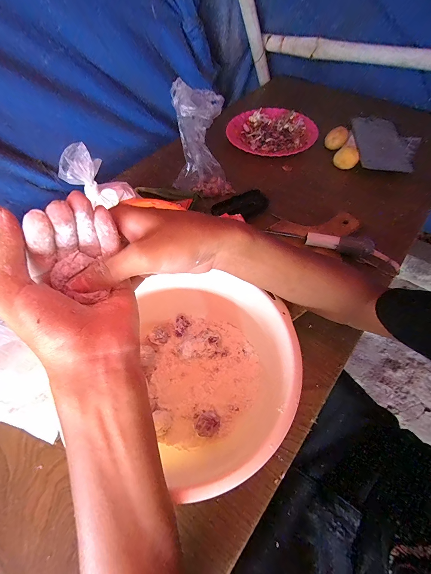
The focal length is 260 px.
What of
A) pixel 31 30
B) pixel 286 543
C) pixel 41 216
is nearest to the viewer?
pixel 41 216

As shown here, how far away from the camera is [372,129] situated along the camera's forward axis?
0.662m

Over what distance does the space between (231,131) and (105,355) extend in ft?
2.152

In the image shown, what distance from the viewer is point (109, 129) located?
689mm

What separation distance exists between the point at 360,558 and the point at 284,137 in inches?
30.96

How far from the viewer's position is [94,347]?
16.0 centimetres

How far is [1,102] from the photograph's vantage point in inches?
20.33

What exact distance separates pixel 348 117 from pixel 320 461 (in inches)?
43.09

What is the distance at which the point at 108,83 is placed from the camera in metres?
0.644

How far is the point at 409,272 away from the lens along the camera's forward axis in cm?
126.0

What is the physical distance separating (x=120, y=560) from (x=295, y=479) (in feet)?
1.125

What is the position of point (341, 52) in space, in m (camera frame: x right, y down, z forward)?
(0.357, -0.664, 0.729)

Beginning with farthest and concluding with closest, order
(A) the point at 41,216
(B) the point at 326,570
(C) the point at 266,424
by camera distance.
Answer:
(B) the point at 326,570
(C) the point at 266,424
(A) the point at 41,216

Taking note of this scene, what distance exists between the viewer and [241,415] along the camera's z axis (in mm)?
319

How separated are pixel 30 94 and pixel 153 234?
623 mm

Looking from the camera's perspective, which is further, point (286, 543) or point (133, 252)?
point (286, 543)

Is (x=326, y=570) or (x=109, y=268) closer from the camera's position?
(x=109, y=268)

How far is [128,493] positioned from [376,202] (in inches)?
52.76

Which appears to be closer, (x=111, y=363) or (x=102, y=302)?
(x=111, y=363)

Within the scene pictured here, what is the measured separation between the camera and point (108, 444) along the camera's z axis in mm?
161

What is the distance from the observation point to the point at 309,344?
377mm

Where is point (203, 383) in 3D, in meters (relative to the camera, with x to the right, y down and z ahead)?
(-0.016, 0.130, 0.345)

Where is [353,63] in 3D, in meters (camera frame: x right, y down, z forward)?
(0.395, -0.640, 0.735)
